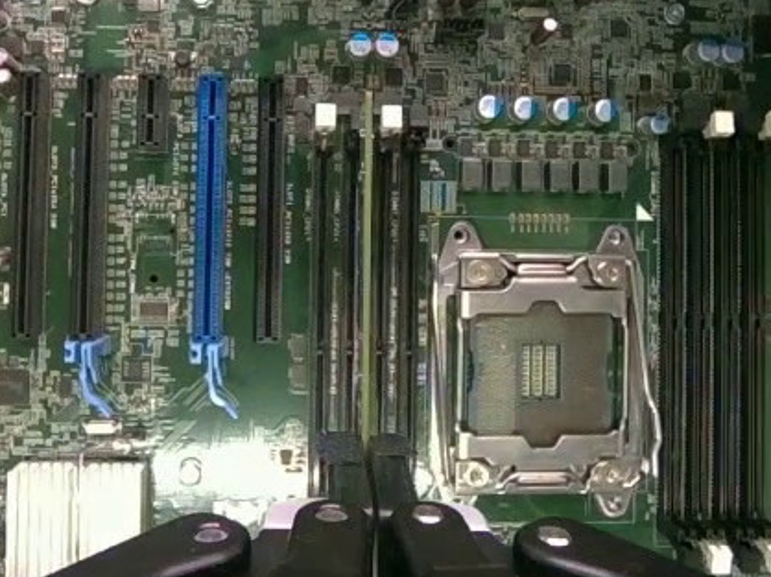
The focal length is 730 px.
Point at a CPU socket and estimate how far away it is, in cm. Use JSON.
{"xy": [541, 356], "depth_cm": 25.4}
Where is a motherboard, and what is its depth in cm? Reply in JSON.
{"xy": [222, 214], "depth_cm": 25.1}
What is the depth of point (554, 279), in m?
0.253
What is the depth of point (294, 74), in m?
0.257
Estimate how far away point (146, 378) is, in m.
0.250
